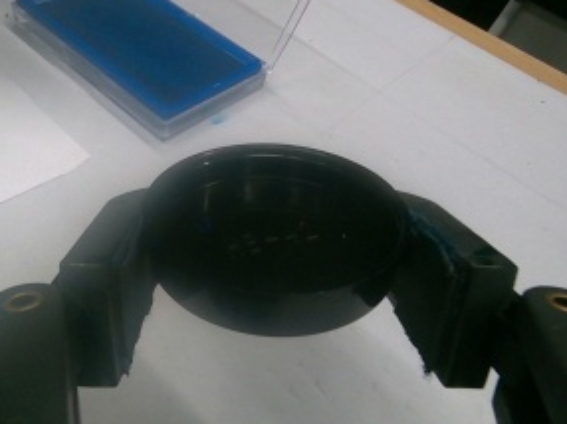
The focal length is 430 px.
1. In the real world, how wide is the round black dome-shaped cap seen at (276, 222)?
5.3 centimeters
